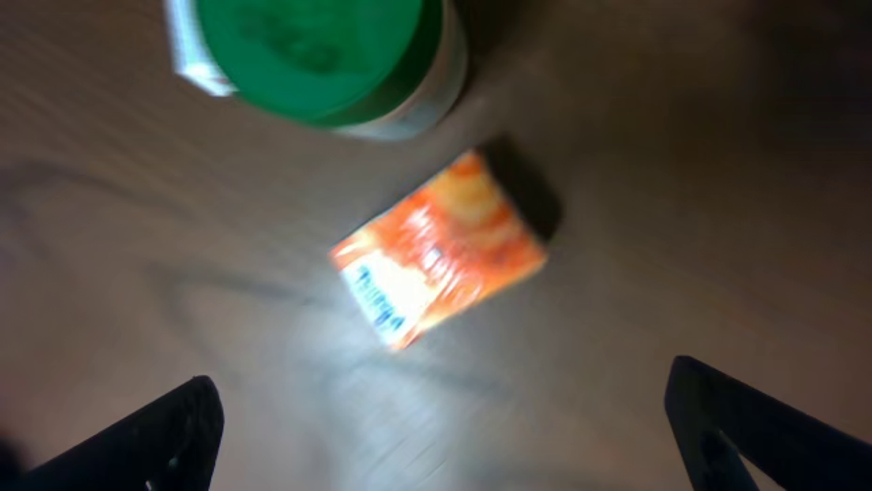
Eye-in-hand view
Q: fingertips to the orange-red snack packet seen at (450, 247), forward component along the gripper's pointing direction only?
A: 8.2 centimetres.
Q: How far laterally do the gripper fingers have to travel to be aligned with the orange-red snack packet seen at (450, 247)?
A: About 0.7 centimetres to the right.
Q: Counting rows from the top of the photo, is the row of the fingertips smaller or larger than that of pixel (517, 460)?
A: The row number is smaller for the fingertips.
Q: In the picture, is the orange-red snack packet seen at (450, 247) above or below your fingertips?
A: The orange-red snack packet seen at (450, 247) appears above the fingertips in the picture.
